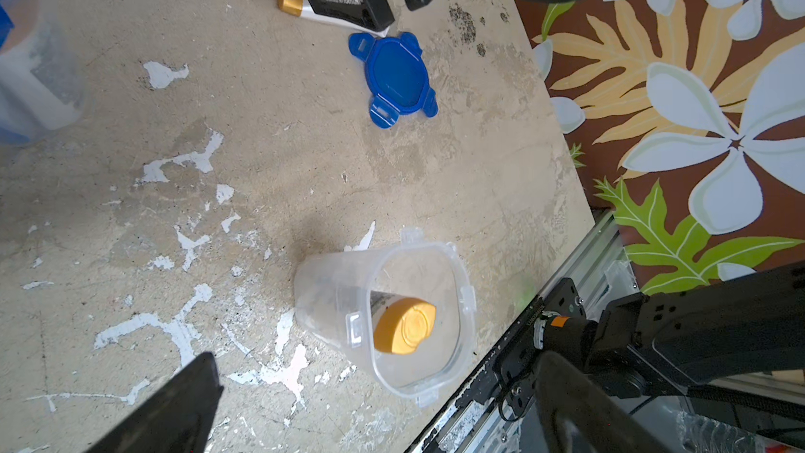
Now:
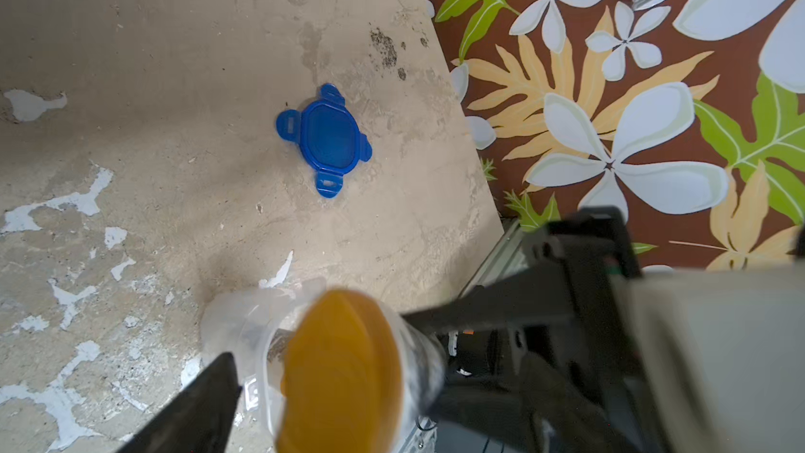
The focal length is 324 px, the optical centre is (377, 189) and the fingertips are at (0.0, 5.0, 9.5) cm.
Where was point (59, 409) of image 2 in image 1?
[181, 340]
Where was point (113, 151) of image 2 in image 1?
[223, 117]
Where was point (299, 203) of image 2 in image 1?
[381, 175]
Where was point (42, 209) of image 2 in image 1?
[170, 165]
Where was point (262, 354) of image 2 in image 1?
[364, 302]
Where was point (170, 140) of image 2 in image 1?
[268, 109]
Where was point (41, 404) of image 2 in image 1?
[168, 334]
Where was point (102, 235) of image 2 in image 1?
[214, 191]
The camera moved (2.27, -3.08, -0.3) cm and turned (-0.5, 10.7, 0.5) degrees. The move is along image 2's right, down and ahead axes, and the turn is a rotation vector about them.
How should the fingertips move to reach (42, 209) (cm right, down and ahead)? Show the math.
Same point in image 1: (170, 165)
Lens distortion: small
Corrected for the turn = (170, 165) rotated by (0.5, -10.7, -0.5) degrees = (71, 161)
Disparity in y = 161 - 209 = -48 px
Pixels from centre = 161 - 189 = -28 px
Depth = (focal length * move down - pixels from centre * move ahead) / disparity = (324 * (-3.08) - (-28) * (-0.3)) / (-48) = (-997.92 - 8.4) / (-48) = -1006.32 / (-48) = 21.0 cm
Right of the camera = (x - centre x) * depth / focal length = (42 - 377) * 21.0 / 324 = -21.7 cm
Down from the camera = (y - centre y) * depth / focal length = (209 - 189) * 21.0 / 324 = 1.3 cm
From the fingertips = (right, down, depth) - fingertips = (-21.7, 1.3, 21.0) - (0.0, 5.0, 9.5) = (-21.7, -3.7, 11.5) cm
Is that point where the fingertips would close? no
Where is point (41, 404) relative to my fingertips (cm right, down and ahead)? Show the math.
Same point in image 1: (168, 334)
Lens distortion: small
Corrected for the turn = (168, 334) rotated by (0.5, -10.7, -0.5) degrees = (72, 356)
Disparity in y = 356 - 404 = -48 px
Pixels from centre = 356 - 189 = 167 px
Depth = (focal length * move down - pixels from centre * move ahead) / disparity = (324 * (-3.08) - 167 * (-0.3)) / (-48) = (-997.92 - (-50.1)) / (-48) = -947.82 / (-48) = 19.7 cm
Right of the camera ≈ -20.5 cm
Down from the camera ≈ 12.2 cm
From the fingertips = (right, down, depth) - fingertips = (-20.5, 12.2, 19.7) - (0.0, 5.0, 9.5) = (-20.5, 7.2, 10.2) cm
Is that point where the fingertips would close? no
